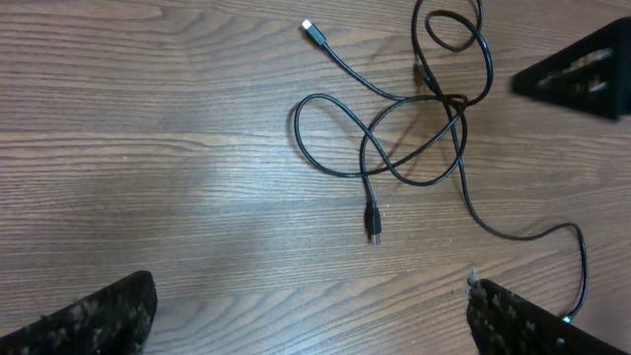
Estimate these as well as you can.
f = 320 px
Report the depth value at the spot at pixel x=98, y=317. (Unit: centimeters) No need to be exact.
Around 7 centimeters.
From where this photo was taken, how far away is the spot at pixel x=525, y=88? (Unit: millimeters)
Its depth is about 256 millimeters.
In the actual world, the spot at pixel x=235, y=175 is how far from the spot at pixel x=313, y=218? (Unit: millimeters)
I'd say 93 millimeters.
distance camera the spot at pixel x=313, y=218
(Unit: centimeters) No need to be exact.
The spot at pixel x=313, y=218 sits about 34 centimeters away.
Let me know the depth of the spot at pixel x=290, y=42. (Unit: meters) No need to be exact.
Its depth is about 0.34 meters.
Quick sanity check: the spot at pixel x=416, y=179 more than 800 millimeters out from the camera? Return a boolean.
false
